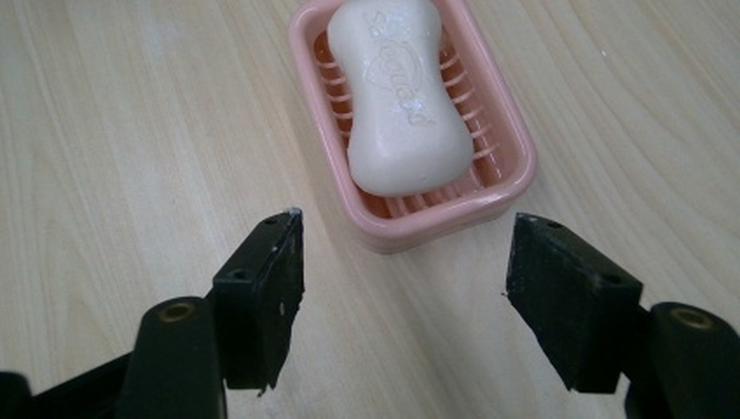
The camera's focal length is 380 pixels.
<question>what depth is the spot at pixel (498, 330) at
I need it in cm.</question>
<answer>17.2 centimetres</answer>
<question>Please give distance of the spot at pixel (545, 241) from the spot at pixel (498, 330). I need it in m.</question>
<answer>0.102 metres</answer>
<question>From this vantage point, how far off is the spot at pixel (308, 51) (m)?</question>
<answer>0.172 metres</answer>
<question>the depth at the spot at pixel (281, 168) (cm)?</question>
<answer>19.4 centimetres</answer>
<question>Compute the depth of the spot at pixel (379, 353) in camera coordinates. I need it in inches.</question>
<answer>6.7 inches</answer>
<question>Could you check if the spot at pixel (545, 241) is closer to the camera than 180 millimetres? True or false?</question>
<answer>True</answer>
